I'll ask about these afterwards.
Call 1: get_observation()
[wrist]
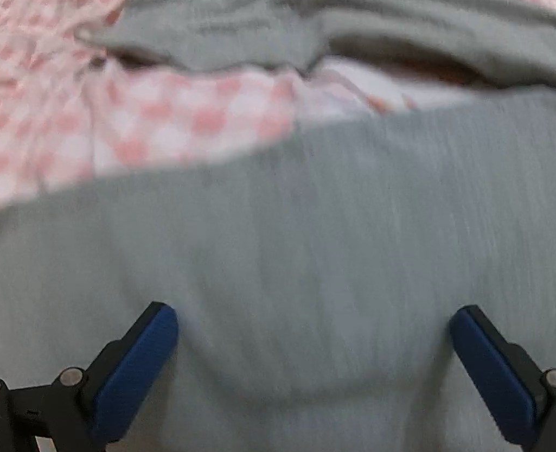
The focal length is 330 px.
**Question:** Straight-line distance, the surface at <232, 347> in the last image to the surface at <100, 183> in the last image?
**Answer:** Approximately 10.0 cm

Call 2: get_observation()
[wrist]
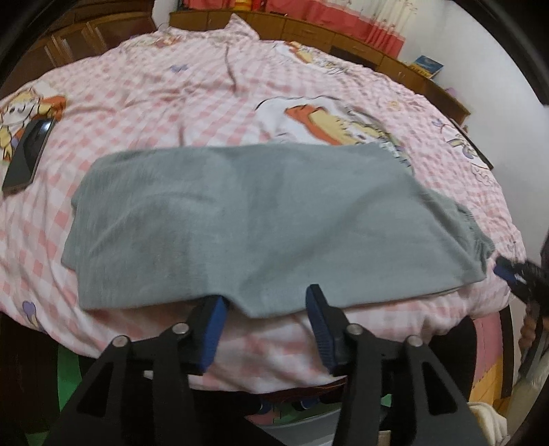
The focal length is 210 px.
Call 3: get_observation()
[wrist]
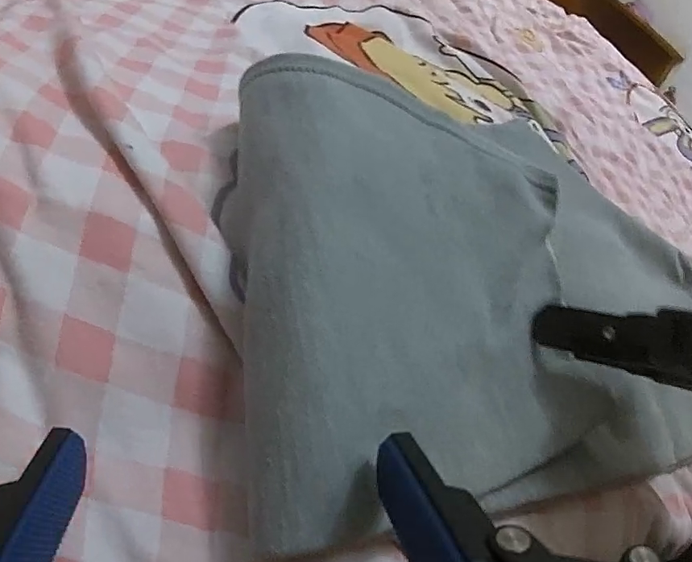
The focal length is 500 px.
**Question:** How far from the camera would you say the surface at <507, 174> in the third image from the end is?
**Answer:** Approximately 12.5 cm

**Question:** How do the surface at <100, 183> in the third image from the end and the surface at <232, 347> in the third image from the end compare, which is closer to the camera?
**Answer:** The surface at <232, 347> in the third image from the end

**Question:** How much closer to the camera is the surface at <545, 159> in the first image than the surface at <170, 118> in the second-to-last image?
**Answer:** 12.4 cm

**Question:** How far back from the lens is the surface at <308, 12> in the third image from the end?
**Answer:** Approximately 23.1 cm

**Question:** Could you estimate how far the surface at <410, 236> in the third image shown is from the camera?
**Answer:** Approximately 16.7 cm

